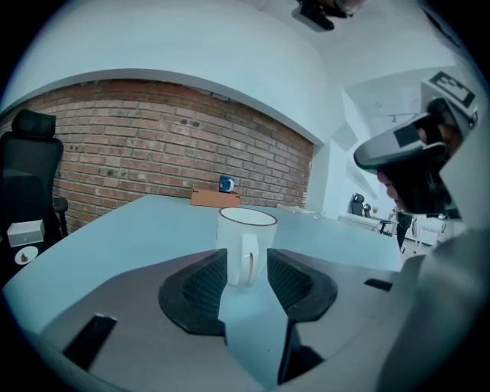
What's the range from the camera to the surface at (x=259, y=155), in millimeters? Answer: The surface at (x=259, y=155) sits about 786 mm away.
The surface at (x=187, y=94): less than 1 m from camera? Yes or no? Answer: Yes
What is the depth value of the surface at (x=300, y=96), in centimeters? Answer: I'd say 71.1 cm.
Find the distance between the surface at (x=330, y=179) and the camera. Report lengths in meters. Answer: 0.908 m or so.
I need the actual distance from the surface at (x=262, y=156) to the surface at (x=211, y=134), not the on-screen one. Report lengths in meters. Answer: roughly 0.371 m
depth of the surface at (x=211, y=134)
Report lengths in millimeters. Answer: 631 mm.
